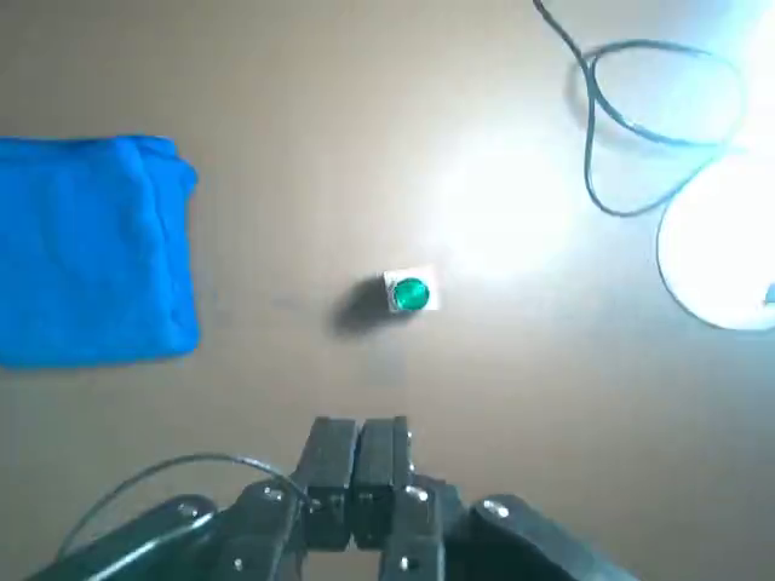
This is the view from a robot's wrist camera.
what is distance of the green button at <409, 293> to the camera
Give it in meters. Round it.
0.31
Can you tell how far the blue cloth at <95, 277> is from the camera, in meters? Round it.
0.37
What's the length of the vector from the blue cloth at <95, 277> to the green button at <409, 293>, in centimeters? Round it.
25
